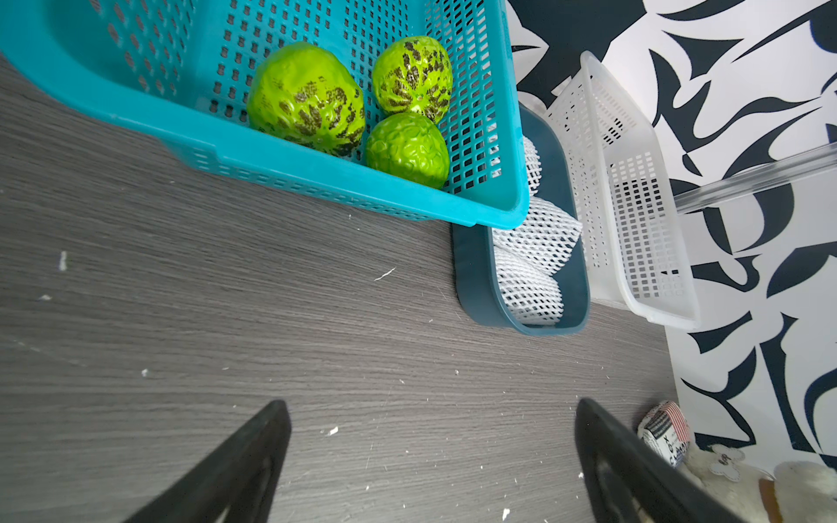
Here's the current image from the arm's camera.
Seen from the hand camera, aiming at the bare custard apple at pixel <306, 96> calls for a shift up.
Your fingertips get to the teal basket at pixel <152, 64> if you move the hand 14.7 centimeters to the left, 10.1 centimeters up and 12.0 centimeters forward.
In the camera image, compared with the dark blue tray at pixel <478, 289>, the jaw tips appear lower.
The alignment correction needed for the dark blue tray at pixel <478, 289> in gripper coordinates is 4.7 centimeters to the right and 6.0 centimeters down.
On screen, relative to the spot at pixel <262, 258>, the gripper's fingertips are lower.
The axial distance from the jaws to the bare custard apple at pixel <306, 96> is 13.4 centimeters.
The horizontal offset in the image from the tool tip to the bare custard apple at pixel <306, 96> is 7.2 centimeters to the left.
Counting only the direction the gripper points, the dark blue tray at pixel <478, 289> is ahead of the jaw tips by 16.0 centimeters.
